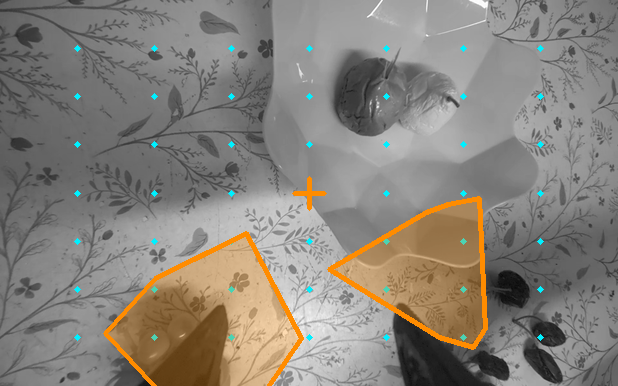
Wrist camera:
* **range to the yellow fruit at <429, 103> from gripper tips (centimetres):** 19
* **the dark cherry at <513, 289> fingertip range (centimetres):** 27
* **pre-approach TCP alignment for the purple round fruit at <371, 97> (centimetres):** right: 5, up: 7
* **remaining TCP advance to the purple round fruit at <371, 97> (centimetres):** 12
